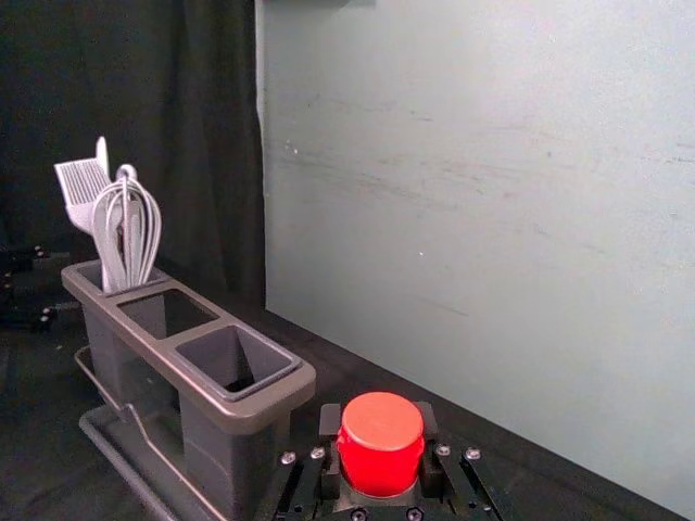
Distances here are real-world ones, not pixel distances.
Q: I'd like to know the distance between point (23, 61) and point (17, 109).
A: 7.8 cm
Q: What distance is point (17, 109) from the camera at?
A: 71.5 cm
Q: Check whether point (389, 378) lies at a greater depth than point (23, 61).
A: No
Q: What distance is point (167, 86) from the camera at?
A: 83.2 cm
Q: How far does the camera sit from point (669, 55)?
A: 51.2 cm
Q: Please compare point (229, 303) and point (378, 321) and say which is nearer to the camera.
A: Point (229, 303)
